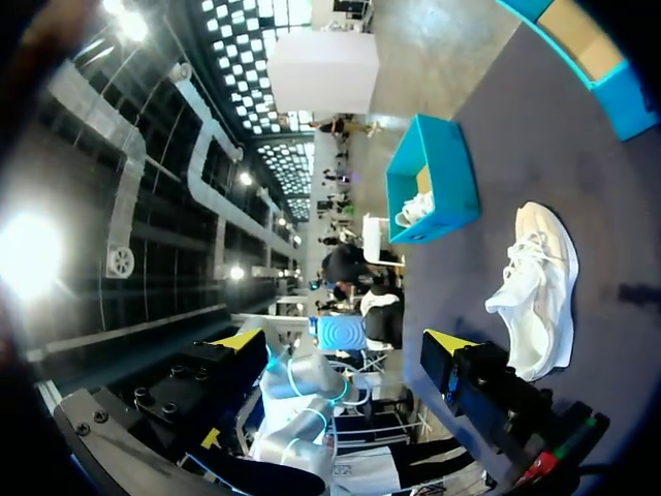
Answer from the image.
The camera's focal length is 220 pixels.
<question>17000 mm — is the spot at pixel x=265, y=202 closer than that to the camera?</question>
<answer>yes</answer>
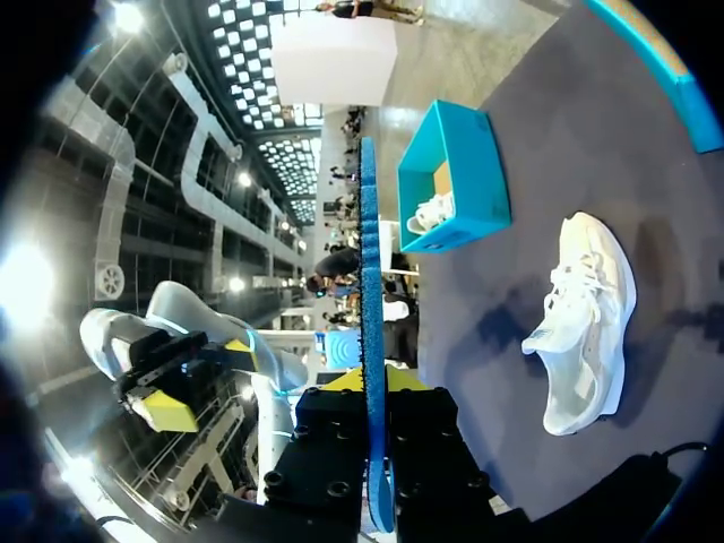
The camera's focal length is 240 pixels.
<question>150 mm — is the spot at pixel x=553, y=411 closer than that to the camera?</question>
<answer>no</answer>
